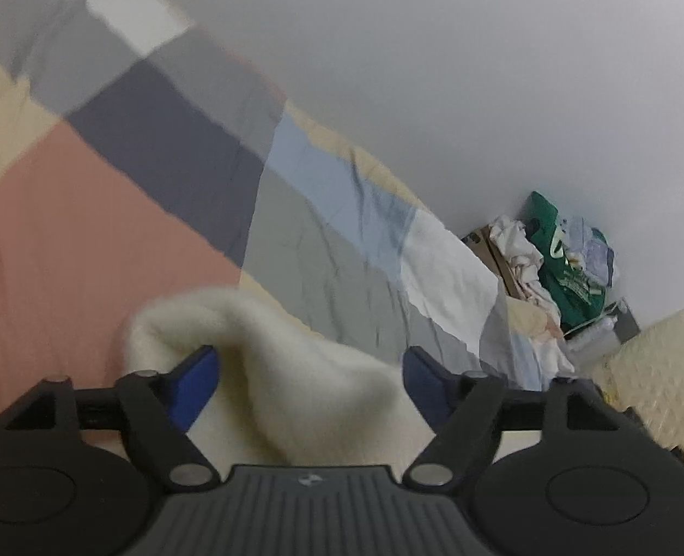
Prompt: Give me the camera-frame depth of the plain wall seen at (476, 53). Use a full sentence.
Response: The camera sees the plain wall seen at (476, 53) at a depth of 89.5 centimeters.

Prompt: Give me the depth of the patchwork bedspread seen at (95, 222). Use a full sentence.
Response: The camera sees the patchwork bedspread seen at (95, 222) at a depth of 22.1 centimeters.

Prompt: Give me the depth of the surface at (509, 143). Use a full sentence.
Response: The camera sees the surface at (509, 143) at a depth of 108.2 centimeters.

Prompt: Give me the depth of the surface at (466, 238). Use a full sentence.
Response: The camera sees the surface at (466, 238) at a depth of 126.8 centimeters.

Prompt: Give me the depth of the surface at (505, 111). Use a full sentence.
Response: The camera sees the surface at (505, 111) at a depth of 101.0 centimeters.

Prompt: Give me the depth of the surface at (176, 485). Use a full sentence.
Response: The camera sees the surface at (176, 485) at a depth of 5.7 centimeters.

